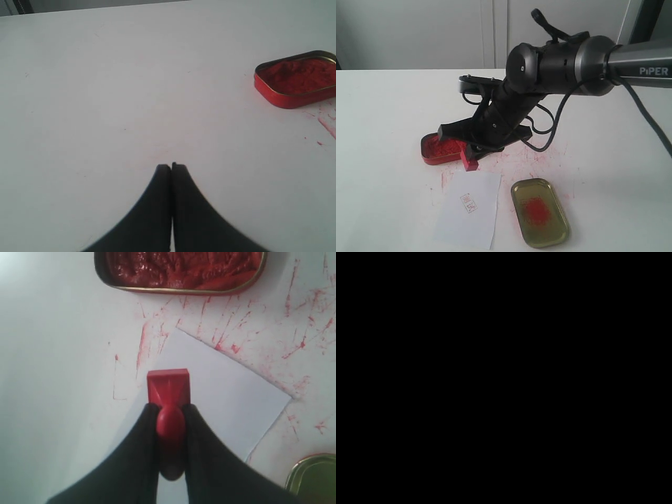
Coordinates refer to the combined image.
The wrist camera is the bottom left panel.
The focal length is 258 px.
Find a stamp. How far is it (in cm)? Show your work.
Position in the image: (168, 385)
Edges: (167, 370), (174, 479)
Apparent size = √((174 − 167)² + (479 − 370)²) = 109 px
Real size ≈ 4.5 cm
Depth = focal length × real size / apparent size = 258 × 4.5 / 109 = 10.7 cm
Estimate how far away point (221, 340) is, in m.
0.198
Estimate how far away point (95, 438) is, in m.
0.249
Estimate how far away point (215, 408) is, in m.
0.203
